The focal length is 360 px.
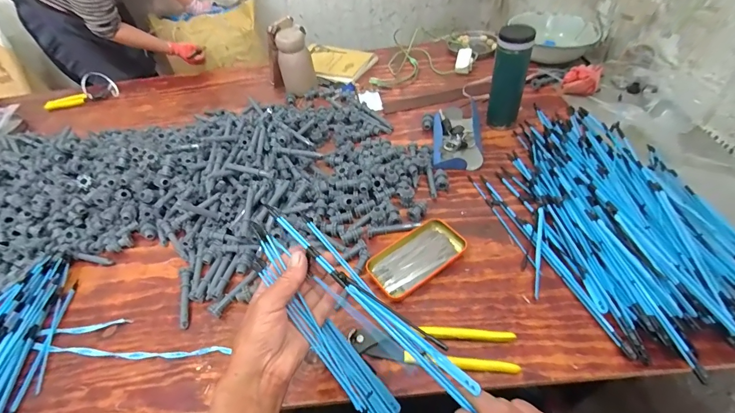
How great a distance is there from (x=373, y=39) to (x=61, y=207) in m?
1.77

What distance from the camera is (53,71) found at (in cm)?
215.1

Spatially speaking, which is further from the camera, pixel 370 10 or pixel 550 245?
pixel 370 10

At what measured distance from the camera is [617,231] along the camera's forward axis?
509 mm

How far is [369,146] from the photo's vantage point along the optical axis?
2.400 ft

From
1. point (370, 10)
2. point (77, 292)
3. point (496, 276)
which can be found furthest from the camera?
point (370, 10)

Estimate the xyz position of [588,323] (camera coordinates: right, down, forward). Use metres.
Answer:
(0.284, 0.150, 0.470)

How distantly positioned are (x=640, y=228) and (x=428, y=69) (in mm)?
659

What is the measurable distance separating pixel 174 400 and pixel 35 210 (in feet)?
1.53

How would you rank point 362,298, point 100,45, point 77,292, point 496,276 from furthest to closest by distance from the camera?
point 100,45 → point 77,292 → point 496,276 → point 362,298

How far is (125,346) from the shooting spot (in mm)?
515

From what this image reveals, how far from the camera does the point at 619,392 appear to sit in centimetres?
98.1

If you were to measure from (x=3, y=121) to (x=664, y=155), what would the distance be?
63.38 inches

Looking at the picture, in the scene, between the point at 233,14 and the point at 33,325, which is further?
the point at 233,14

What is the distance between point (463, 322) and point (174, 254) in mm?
482

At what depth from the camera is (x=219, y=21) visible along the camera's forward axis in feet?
5.30

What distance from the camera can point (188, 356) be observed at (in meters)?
0.49

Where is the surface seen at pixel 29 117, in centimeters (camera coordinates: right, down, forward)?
(-96.0, -25.2, 103.4)

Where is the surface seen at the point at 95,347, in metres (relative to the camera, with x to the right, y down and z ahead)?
(-0.385, 0.199, 0.516)

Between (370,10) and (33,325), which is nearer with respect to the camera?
(33,325)

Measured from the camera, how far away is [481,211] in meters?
0.62

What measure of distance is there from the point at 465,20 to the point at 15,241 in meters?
2.28

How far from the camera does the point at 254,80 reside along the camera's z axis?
1.04m
